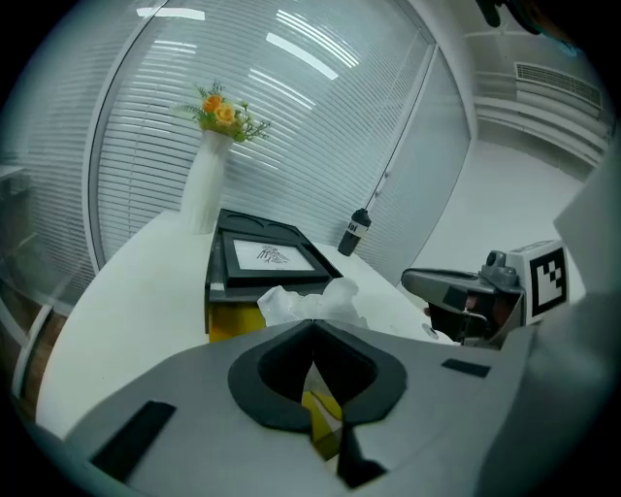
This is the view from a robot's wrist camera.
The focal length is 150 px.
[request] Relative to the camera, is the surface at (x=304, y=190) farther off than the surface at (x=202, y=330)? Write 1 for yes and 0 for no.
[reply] 1
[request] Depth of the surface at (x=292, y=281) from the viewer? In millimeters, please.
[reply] 191
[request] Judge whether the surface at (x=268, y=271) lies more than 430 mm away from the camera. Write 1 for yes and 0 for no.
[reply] 0
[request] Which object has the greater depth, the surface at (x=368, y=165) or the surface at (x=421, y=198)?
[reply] surface at (x=421, y=198)
